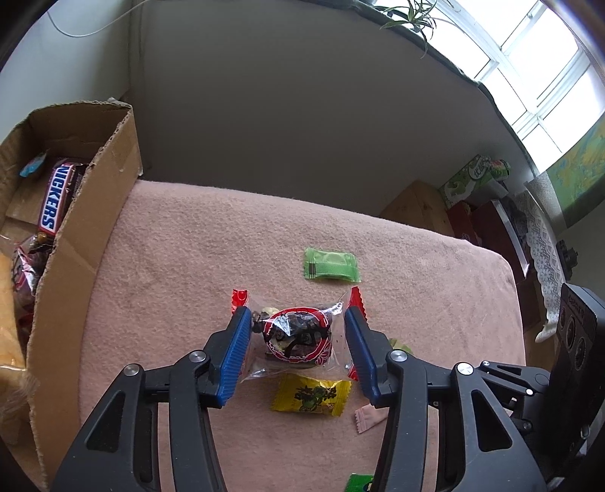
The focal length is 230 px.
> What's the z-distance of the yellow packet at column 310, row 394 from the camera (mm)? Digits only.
128
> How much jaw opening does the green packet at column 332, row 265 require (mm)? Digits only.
22
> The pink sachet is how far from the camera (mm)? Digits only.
137
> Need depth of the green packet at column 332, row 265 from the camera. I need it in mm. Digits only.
178
